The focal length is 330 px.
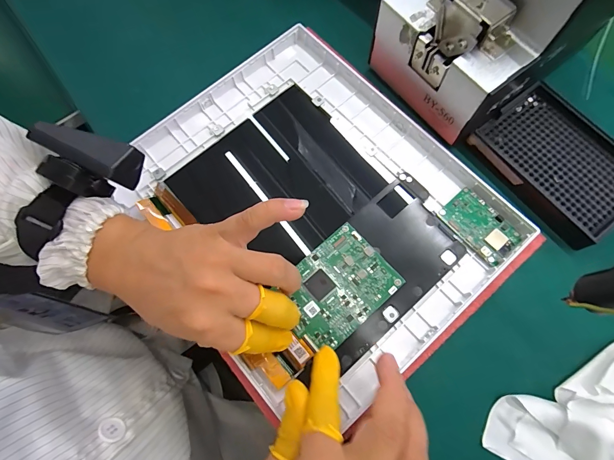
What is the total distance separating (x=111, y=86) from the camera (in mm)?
803

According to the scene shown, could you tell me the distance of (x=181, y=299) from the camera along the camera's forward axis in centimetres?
20.2

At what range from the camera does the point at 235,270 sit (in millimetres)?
208

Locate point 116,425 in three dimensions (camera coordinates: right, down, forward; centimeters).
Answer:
(-15.2, 15.6, 26.7)

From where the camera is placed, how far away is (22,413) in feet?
0.716

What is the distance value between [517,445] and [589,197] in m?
0.217

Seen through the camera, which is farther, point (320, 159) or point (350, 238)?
point (320, 159)

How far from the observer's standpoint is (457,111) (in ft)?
0.945

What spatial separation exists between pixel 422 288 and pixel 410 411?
101 mm

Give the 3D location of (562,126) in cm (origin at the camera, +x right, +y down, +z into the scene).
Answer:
(24.2, -9.8, 31.7)

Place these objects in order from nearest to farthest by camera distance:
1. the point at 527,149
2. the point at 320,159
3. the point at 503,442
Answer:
the point at 503,442
the point at 527,149
the point at 320,159

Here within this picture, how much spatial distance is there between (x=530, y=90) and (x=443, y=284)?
8.11 inches

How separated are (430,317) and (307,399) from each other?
0.397 feet

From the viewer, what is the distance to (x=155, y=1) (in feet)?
2.040

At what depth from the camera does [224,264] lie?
0.209 meters

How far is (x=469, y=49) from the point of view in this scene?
0.842 feet

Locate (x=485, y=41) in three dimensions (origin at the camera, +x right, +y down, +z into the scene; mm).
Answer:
(135, -143, 255)

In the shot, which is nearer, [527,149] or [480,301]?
[480,301]

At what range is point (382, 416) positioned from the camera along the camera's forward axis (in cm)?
20.0

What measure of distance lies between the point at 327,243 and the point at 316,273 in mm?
28

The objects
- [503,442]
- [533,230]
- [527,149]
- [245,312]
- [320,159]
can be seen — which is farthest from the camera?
[320,159]

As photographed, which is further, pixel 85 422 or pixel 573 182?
pixel 573 182

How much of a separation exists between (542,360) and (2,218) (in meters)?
0.410
